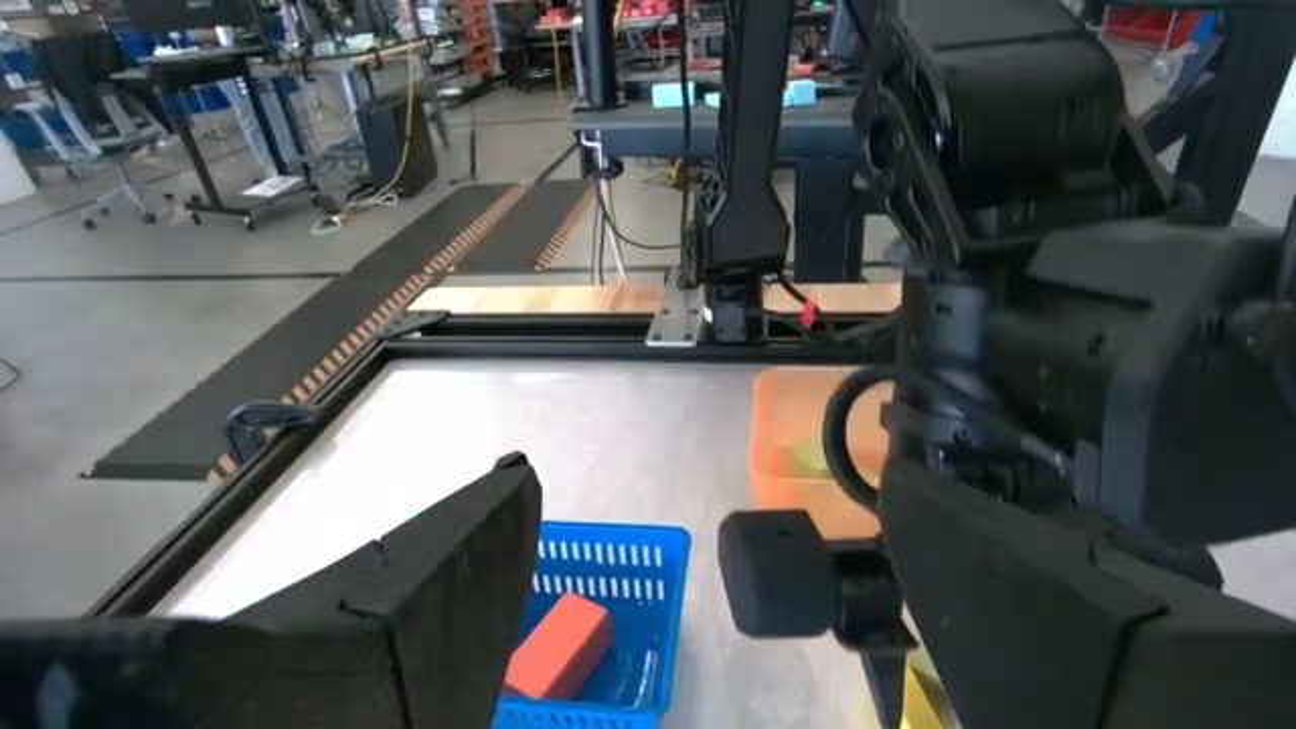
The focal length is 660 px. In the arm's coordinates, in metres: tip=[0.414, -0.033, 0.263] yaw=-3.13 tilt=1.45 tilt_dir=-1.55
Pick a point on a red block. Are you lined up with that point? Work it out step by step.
Red block: pixel (559, 655)
Spot straight below the gripper: below the picture
Error right in the picture ≈ -0.070 m
Error up in the picture ≈ 0.143 m
Picture right, in the arm's axes = (cos(yaw), sin(yaw)) = (cos(-3.13), sin(-3.13)) = (-1.000, -0.012)
Picture up, in the arm's axes = (-sin(yaw), cos(yaw)) = (0.012, -1.000)
Move = error right × picture right + error up × picture up = -0.070 × (-1.000, -0.012) + 0.143 × (0.012, -1.000) = (0.072, -0.142) m
New position = tip + move = (0.414, -0.033) + (0.072, -0.142) = (0.486, -0.175) m
Length of the move = √(0.072² + (-0.142)²) = 0.159 m
Lined up (within 0.02 m)? 0.159 ≥ 0.02, so no
